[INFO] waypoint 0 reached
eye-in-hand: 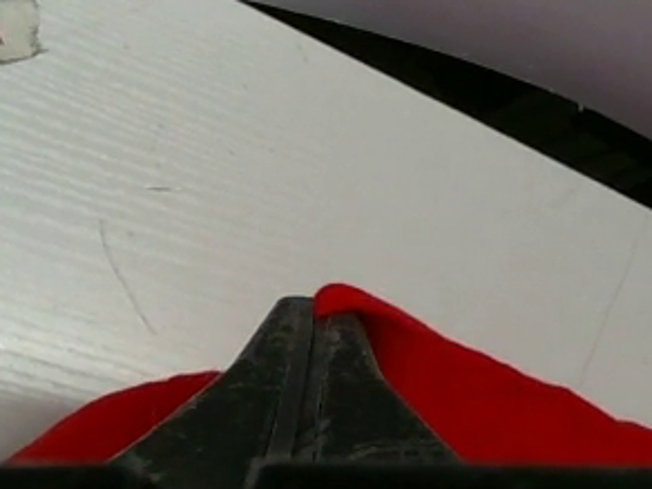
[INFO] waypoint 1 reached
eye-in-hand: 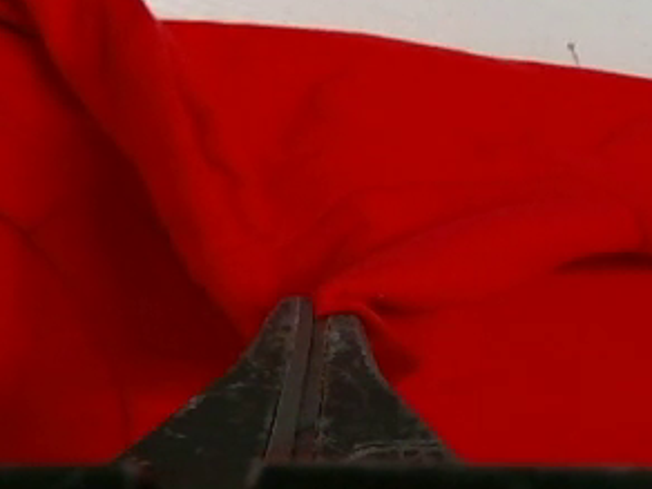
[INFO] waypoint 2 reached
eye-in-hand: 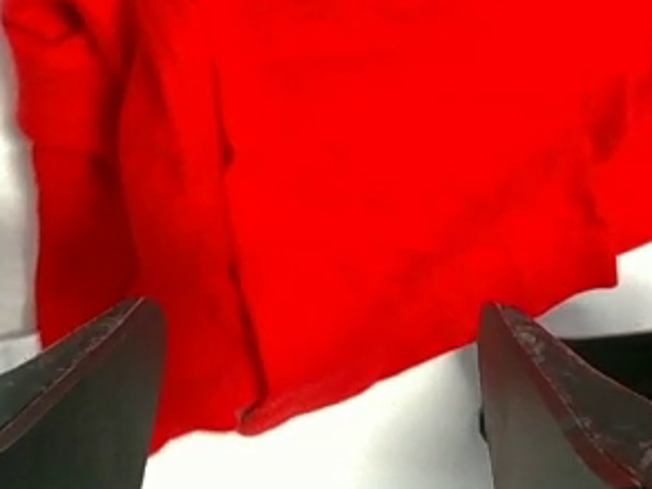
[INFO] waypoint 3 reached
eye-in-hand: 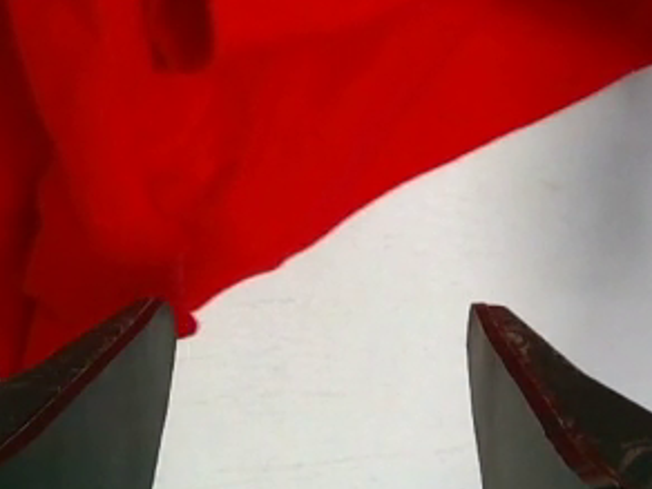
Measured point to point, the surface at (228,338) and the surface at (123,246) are 9.3 centimetres apart.
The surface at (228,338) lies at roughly 26.8 centimetres from the camera.
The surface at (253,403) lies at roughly 28.4 centimetres from the camera.
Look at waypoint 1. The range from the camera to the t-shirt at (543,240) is 27.1 centimetres.
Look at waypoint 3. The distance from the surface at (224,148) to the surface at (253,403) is 10.3 centimetres.
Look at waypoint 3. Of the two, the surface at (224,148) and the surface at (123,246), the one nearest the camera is the surface at (123,246).
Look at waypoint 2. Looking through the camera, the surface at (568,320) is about 37.2 centimetres away.
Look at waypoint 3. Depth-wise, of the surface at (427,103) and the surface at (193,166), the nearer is the surface at (193,166).
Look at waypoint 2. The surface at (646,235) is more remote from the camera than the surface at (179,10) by 17.1 centimetres.
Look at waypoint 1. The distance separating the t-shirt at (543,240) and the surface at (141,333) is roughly 12.6 centimetres.
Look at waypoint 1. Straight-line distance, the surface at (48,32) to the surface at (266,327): 10.4 centimetres.
